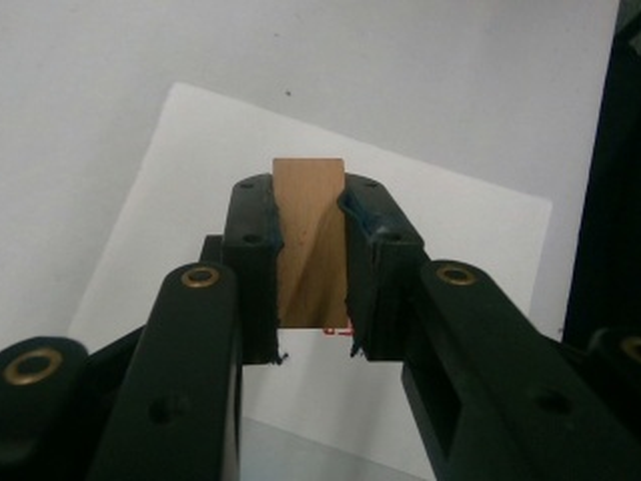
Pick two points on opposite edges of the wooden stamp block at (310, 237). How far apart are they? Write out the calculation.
Physical span ≈ 4.0 cm
Endpoints: (308, 158), (313, 326)
Span in the image = sqrt((313 - 308)^2 + (326 - 158)^2) = 168 px
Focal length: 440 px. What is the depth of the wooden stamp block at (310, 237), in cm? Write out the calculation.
Depth = focal length * physical span / span in the image = 440 * 4.0 / 168 = 10.5 cm
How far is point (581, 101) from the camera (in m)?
0.168
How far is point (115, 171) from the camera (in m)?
0.159
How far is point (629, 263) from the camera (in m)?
0.194
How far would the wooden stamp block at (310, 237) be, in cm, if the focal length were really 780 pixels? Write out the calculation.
Depth = focal length * physical span / span in the image = 780 * 4.0 / 168 = 18.6 cm
